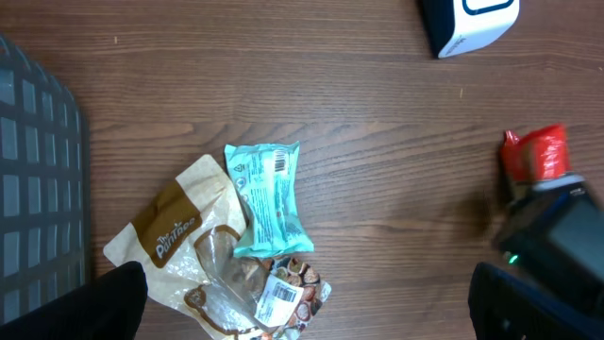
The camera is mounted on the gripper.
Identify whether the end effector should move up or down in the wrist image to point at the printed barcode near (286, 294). down
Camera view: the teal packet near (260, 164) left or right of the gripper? left
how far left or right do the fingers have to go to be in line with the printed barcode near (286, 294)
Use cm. left 1.7
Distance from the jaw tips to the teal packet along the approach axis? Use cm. 23.5
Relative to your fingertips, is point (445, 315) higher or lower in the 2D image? lower
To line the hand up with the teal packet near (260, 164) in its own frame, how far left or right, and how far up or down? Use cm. left 4.7, down 7.0
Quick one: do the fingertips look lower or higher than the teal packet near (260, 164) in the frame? lower
